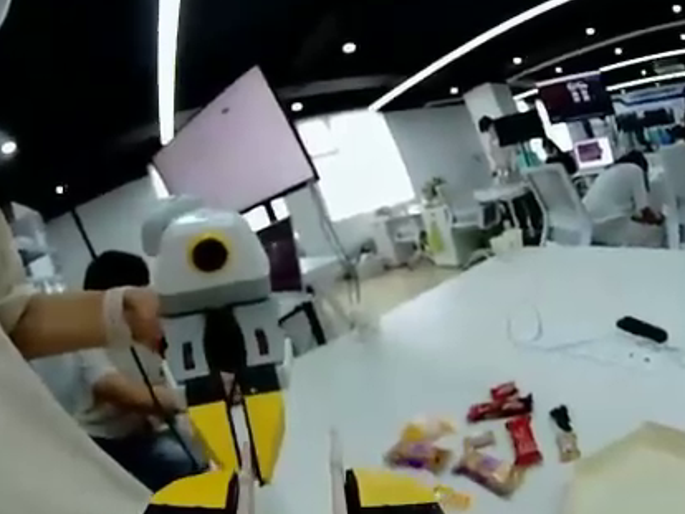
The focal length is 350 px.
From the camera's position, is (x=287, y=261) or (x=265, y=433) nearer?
(x=265, y=433)

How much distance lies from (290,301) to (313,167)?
0.392 meters

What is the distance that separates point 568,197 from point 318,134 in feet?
14.608

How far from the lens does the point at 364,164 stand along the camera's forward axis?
5.638 metres

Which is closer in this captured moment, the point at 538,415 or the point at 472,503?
the point at 472,503

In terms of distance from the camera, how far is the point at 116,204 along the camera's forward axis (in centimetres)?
399.0

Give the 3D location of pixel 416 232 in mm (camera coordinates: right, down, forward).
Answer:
(1030, -360, 4838)

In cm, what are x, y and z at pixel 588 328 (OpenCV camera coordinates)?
(46.3, 10.9, 52.7)

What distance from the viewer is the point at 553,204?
178.0cm

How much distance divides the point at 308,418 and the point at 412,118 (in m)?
6.251

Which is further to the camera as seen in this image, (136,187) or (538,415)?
(136,187)

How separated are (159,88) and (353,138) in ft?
12.109

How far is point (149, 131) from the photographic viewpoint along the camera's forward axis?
11.076 ft

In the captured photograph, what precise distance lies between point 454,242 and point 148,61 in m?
3.681

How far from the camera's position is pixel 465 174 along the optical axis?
243.90 inches

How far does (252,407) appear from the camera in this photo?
178 mm

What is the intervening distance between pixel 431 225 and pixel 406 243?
2.625ft

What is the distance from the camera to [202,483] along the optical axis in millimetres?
81

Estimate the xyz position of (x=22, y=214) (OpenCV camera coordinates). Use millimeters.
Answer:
(-3156, -599, 2425)

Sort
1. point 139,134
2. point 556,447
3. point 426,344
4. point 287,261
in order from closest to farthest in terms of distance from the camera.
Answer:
1. point 556,447
2. point 426,344
3. point 287,261
4. point 139,134

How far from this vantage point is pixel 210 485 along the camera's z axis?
8.0 cm

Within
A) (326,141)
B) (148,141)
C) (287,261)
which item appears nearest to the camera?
(287,261)

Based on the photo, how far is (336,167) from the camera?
548.1 centimetres
